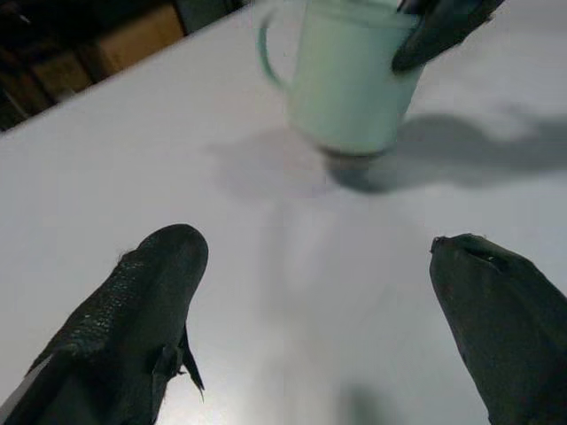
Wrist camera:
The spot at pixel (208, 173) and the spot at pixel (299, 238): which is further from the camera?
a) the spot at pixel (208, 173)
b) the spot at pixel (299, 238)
a

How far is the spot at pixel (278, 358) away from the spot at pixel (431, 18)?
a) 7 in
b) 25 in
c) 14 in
a

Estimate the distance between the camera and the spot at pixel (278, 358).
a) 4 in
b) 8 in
b

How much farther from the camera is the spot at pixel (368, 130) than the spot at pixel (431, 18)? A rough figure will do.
2 in

